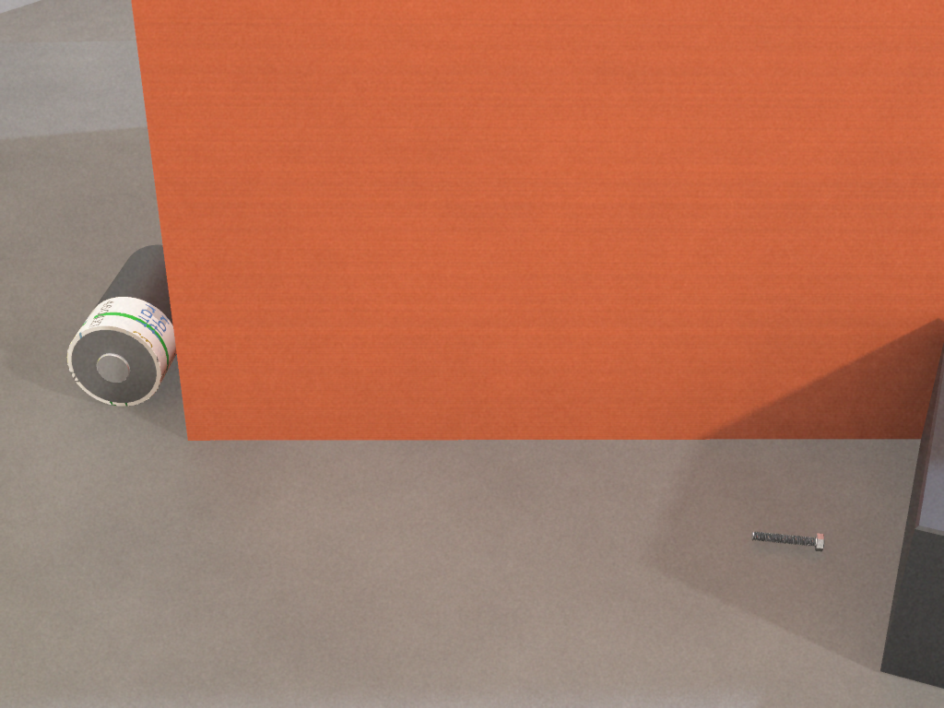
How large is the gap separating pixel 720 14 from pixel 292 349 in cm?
16.8

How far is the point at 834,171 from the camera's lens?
0.39 m

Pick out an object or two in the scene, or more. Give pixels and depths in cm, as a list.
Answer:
- bolt (791,539): 39.0 cm

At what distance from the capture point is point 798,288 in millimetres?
409

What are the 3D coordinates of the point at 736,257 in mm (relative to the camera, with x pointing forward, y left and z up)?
(403, -82, 30)

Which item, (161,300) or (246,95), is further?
(161,300)

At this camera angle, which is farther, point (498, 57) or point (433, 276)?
point (433, 276)

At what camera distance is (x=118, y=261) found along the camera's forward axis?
54.6 cm

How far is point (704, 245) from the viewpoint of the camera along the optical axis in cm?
40.0

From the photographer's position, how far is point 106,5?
3824 mm

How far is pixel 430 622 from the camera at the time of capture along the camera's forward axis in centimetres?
36.2

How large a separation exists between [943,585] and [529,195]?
16.1 centimetres

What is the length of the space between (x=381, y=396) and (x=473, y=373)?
0.03 m

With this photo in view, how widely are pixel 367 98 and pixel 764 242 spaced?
0.427ft

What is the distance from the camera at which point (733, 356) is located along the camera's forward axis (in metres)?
0.42

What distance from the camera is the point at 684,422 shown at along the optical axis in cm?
43.5

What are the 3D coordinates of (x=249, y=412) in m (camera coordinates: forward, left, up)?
(0.430, 0.074, -0.020)

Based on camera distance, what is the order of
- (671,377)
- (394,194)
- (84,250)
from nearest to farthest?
1. (394,194)
2. (671,377)
3. (84,250)
